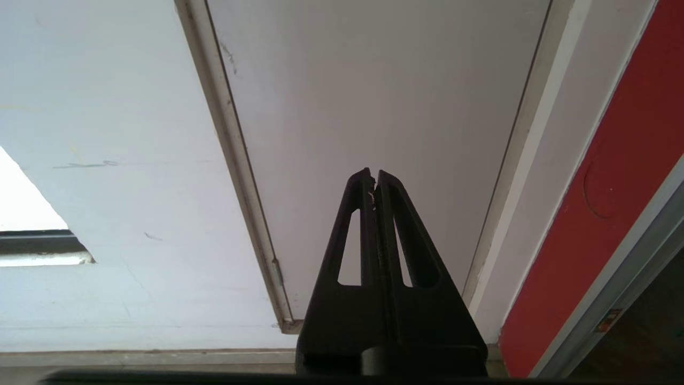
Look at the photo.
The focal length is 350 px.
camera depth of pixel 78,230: 0.761 meters
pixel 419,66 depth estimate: 0.553 meters
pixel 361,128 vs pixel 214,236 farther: pixel 214,236
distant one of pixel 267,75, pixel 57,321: pixel 57,321
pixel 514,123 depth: 0.619 meters
